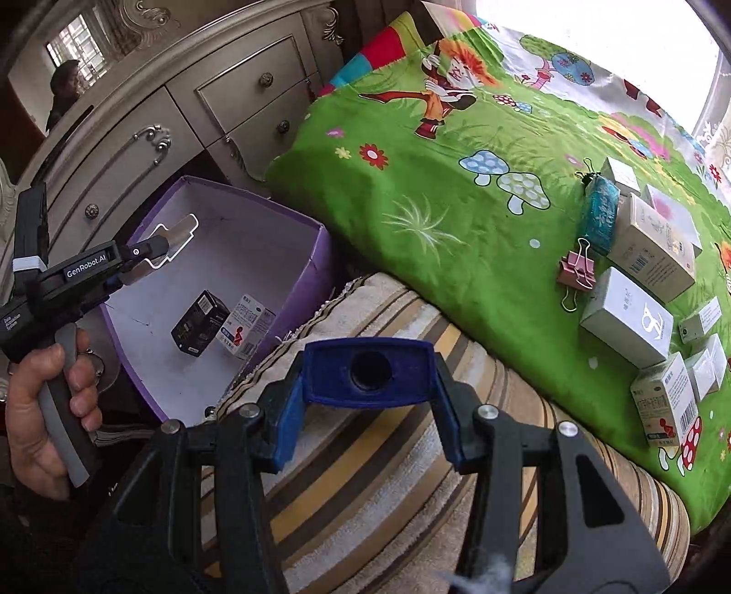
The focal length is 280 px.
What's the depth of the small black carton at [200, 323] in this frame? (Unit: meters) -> 0.312 meters
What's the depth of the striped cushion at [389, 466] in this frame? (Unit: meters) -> 0.105 meters
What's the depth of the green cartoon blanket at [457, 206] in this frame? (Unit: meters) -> 0.238 meters
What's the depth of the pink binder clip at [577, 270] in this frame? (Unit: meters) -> 0.178 meters
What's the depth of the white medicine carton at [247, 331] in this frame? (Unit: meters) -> 0.295 meters
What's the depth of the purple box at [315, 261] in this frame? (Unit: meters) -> 0.237 meters
